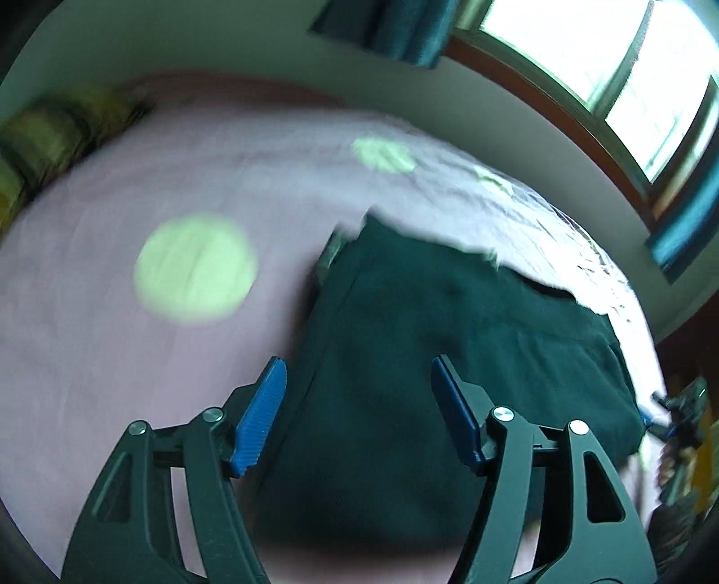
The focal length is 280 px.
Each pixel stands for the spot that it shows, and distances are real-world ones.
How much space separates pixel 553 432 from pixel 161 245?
0.897 ft

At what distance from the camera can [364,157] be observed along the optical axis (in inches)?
14.81

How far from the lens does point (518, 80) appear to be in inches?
17.58

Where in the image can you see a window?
(607, 59)

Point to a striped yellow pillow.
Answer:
(49,140)

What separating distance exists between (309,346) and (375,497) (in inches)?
3.68

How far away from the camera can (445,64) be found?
452mm

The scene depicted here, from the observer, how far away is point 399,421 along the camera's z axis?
143mm

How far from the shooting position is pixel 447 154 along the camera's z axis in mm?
483

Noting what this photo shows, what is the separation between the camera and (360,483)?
0.383 feet

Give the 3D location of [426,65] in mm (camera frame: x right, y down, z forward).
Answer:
(152, -512, 452)

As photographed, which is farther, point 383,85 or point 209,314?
point 383,85

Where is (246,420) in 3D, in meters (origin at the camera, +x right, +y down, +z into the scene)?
(-0.034, 0.038, 0.072)

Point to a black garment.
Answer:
(448,349)

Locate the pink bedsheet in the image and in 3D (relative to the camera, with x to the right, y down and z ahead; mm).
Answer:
(135, 359), at (-144, 43, 132)

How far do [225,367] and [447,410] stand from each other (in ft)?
0.440

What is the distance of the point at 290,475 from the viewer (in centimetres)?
11.3

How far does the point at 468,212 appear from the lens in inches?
15.18

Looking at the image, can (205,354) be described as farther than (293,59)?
No

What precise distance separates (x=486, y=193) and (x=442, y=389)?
0.451 meters

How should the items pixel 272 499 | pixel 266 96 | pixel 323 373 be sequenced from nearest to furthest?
pixel 272 499, pixel 323 373, pixel 266 96
